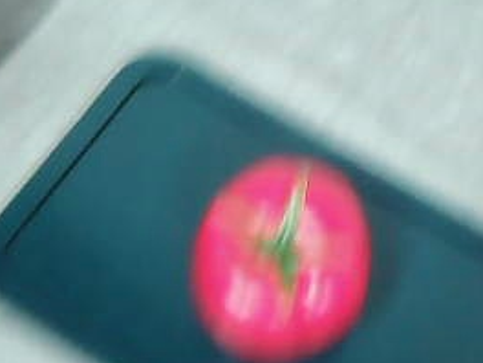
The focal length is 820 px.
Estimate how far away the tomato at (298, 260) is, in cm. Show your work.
Actual size ~ 7.4 cm
Edges: (193, 260), (370, 260)
Size in pixels = 370 - 193 = 177 px
Distance = focal length * actual size / size in pixels = 820 * 7.4 / 177 = 34.3 cm
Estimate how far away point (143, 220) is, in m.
0.40
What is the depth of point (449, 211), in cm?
40.5
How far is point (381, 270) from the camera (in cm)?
39.4
